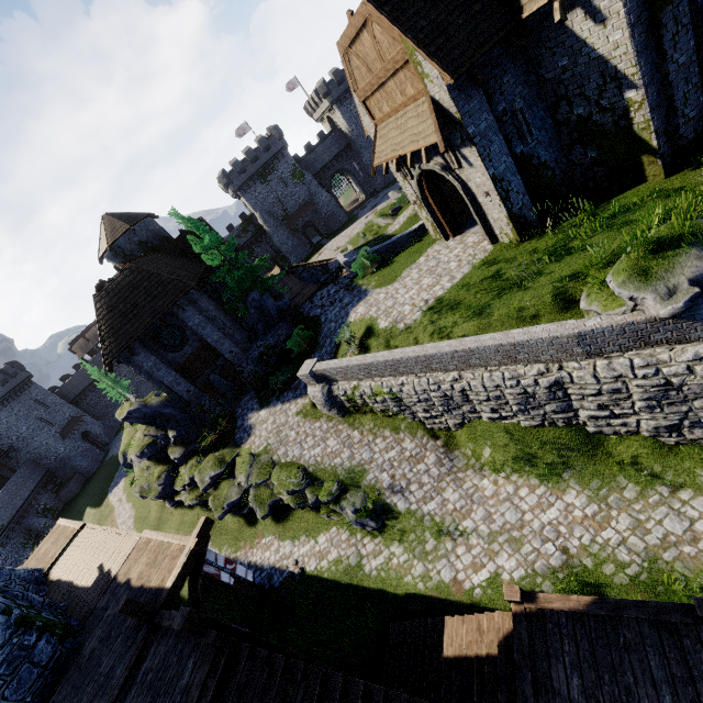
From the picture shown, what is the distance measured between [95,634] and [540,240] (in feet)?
61.5

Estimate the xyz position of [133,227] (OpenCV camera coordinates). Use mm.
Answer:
(-18038, -10223, 29078)

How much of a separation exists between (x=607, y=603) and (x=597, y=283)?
7197mm

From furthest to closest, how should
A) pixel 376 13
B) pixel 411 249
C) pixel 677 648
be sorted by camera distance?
1. pixel 411 249
2. pixel 376 13
3. pixel 677 648

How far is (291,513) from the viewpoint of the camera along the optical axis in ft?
56.3

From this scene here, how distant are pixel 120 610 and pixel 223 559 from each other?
3219mm

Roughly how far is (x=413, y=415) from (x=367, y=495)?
3.82 metres

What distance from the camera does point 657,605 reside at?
5.86 meters

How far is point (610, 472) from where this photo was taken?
10.2 meters

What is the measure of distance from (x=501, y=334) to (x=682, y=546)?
6629 millimetres

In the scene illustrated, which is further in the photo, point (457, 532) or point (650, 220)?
point (457, 532)

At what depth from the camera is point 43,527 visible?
40.6 m

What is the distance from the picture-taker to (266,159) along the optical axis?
5266 centimetres

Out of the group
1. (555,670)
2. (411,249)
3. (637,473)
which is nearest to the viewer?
(555,670)

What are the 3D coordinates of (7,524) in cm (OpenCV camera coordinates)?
(-3744, 1881, 3822)

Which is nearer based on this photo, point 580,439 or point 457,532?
point 580,439

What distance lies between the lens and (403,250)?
2064 centimetres

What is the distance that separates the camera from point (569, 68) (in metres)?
10.4

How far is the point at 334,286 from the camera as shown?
2397 cm

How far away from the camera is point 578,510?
33.6 feet

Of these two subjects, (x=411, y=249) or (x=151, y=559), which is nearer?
(x=151, y=559)

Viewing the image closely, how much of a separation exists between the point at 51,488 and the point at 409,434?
53.8 meters

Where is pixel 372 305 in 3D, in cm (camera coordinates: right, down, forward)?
(108, -230, 1770)
